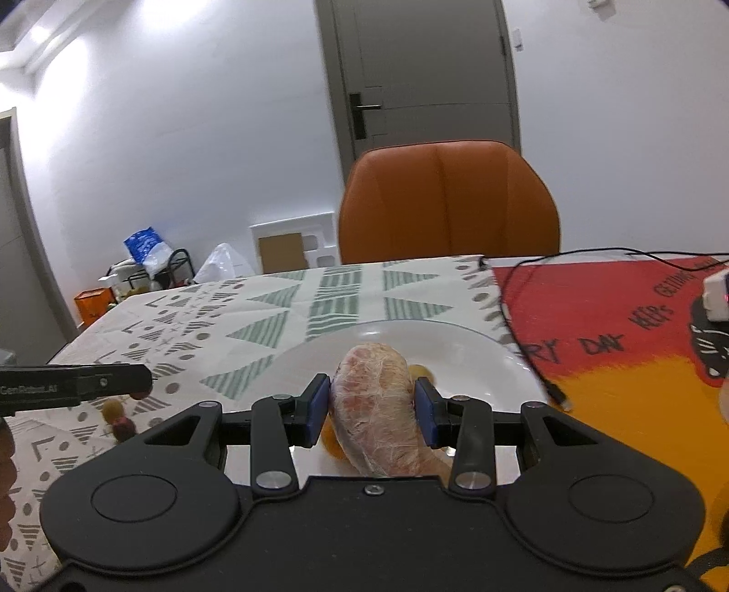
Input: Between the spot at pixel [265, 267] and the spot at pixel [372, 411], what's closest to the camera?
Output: spot at pixel [372, 411]
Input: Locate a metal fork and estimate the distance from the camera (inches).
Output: metal fork not found
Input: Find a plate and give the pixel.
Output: [483, 360]
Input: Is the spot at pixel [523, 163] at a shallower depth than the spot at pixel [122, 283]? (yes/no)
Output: yes
